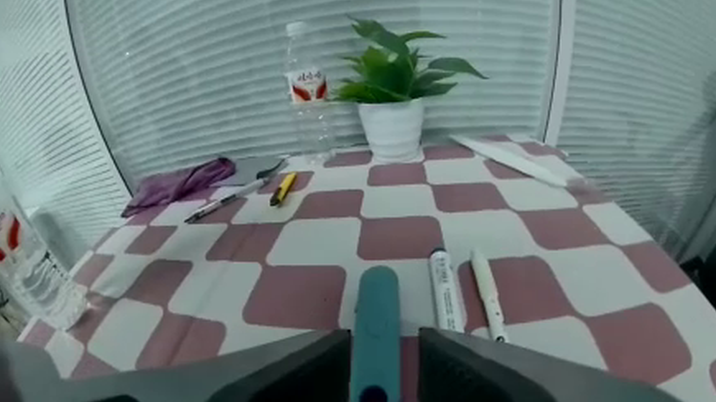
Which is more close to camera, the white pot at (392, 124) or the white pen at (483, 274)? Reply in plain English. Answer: Closer: the white pen
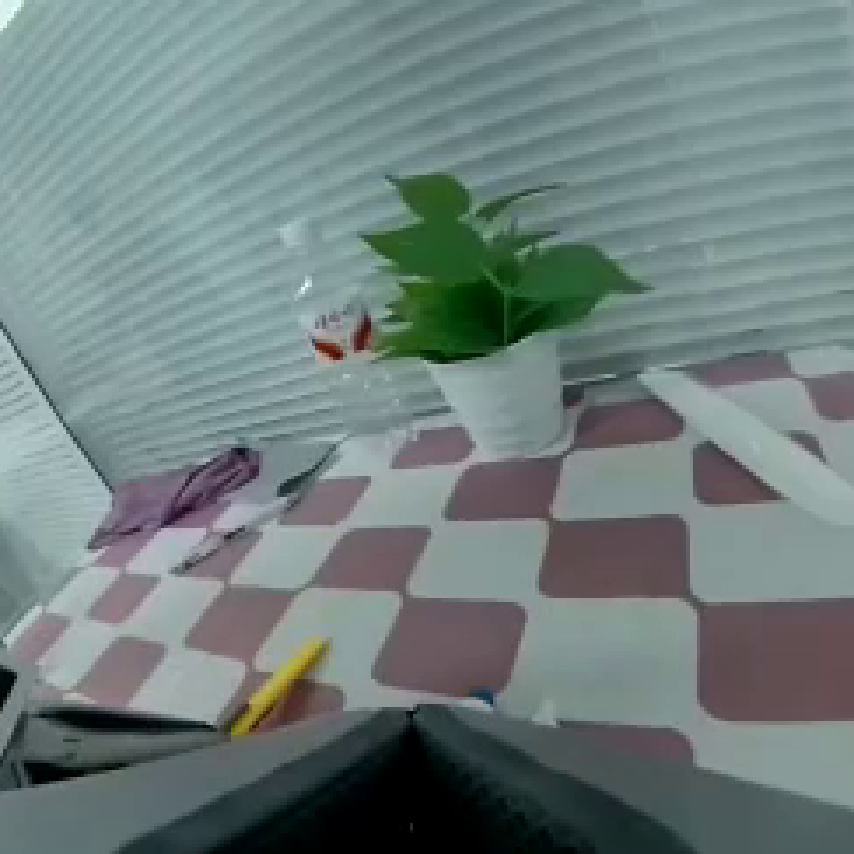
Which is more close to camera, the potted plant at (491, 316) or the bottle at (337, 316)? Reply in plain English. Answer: Closer: the potted plant
